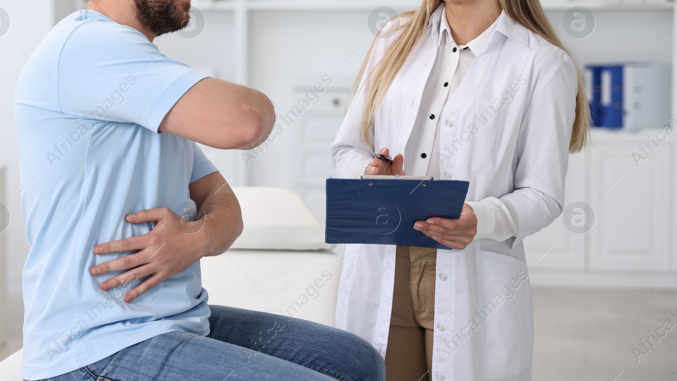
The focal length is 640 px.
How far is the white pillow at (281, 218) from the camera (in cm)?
230.7
